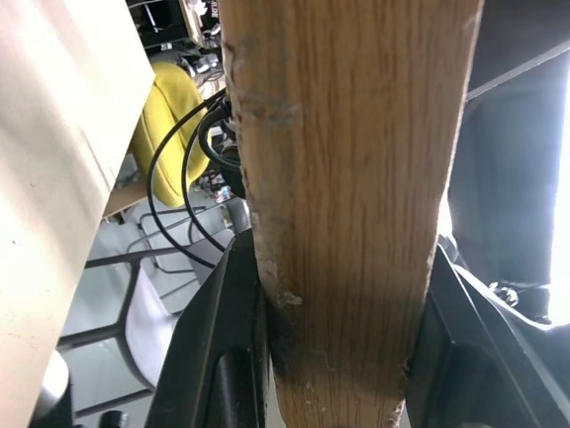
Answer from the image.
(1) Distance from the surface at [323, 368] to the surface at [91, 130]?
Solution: 35.1 cm
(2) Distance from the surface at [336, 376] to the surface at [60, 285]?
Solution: 24.0 cm
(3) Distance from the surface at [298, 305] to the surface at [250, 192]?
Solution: 2.1 cm
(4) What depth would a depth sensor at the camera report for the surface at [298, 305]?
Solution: 6.5 cm
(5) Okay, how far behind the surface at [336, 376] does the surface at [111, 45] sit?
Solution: 38.9 cm
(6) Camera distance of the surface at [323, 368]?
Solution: 7.3 cm
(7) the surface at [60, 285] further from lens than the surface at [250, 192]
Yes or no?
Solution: Yes
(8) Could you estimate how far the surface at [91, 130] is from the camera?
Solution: 35.5 cm
